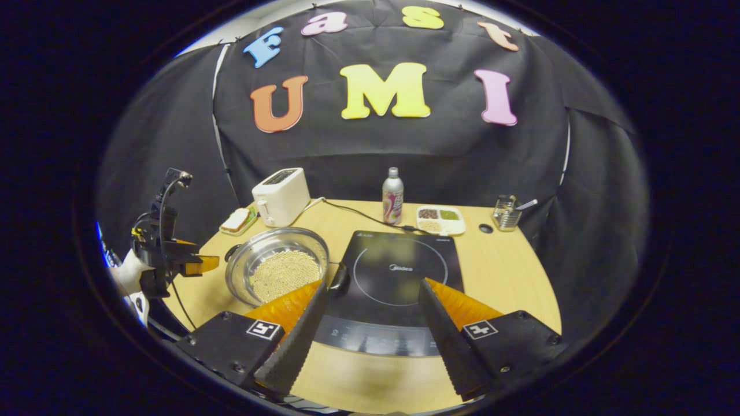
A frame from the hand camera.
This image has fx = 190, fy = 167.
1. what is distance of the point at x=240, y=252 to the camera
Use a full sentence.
Seen from the camera, the point at x=240, y=252 lies at a depth of 40 cm.
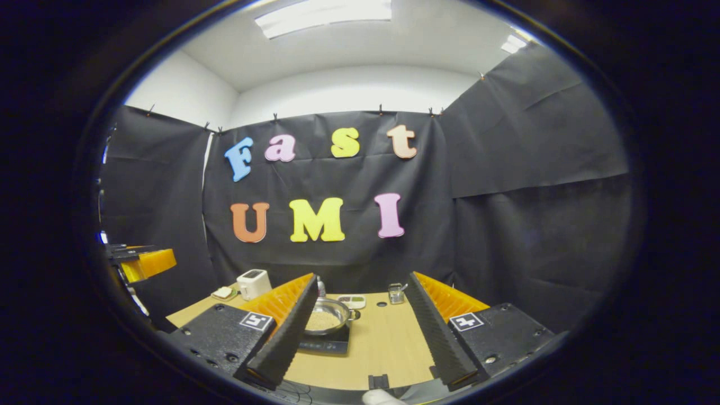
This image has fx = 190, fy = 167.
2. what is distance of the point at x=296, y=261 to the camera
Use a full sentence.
Seen from the camera, the point at x=296, y=261 lies at a depth of 111 cm.
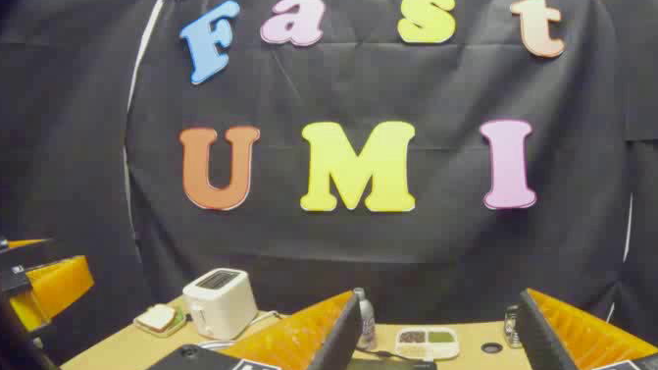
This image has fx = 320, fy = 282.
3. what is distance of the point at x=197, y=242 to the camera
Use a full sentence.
Seen from the camera, the point at x=197, y=242 lies at a depth of 112 cm.
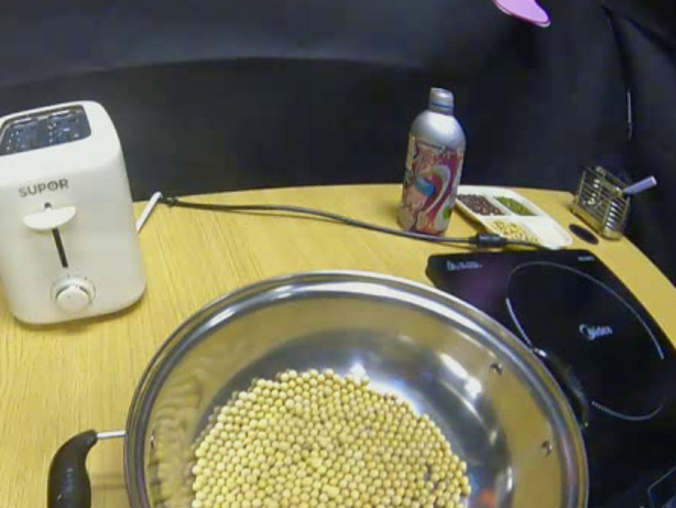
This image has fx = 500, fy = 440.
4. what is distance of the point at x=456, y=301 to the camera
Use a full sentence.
Seen from the camera, the point at x=456, y=301 lies at a depth of 34 cm.
